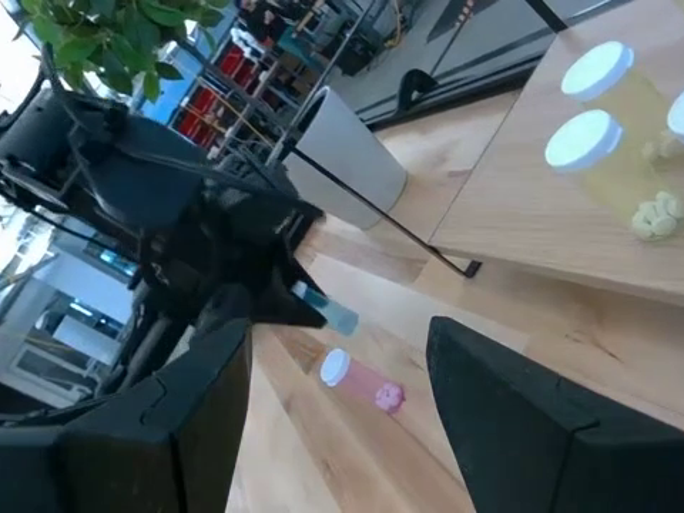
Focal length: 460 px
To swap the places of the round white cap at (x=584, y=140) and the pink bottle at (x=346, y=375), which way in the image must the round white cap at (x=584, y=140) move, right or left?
Left.

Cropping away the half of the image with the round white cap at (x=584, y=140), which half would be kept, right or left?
Left.

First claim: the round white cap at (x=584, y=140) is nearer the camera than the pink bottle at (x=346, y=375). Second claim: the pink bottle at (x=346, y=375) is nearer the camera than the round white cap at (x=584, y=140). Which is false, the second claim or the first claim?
The second claim.

